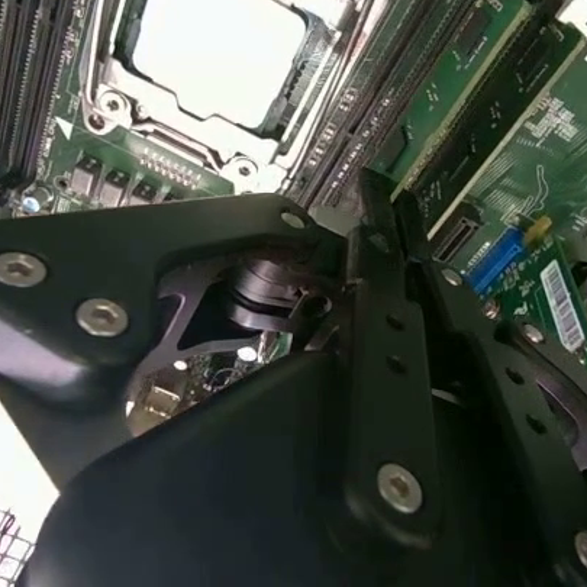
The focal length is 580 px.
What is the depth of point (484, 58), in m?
0.149
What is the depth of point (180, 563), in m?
0.055
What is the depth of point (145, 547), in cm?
5.5
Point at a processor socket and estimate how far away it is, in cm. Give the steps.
Location: (247, 10)
Edges: (95, 10), (356, 62)
Size in the image = sqrt((356 - 95)^2 + (62 - 10)^2) = 266 px
True size: about 7.8 cm
Distance = focal length * true size / size in the image = 580 * 7.8 / 266 = 17.0 cm
